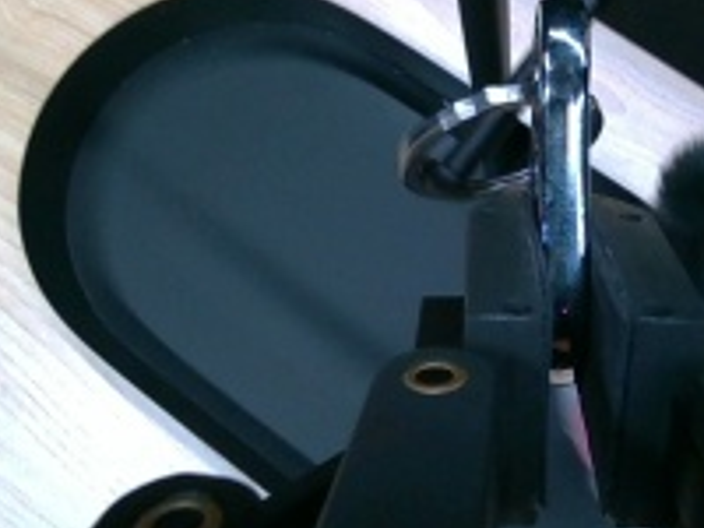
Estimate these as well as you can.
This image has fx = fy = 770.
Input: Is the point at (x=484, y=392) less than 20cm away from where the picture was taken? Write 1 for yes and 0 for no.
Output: 1
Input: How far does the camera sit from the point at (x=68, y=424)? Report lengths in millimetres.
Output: 311mm.
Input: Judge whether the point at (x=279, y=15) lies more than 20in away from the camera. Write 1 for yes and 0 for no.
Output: 0
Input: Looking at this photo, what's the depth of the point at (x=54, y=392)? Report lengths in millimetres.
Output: 315mm.
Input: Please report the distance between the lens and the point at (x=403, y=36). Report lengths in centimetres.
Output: 31.6cm.
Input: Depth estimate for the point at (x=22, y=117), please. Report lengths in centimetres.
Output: 34.2cm.
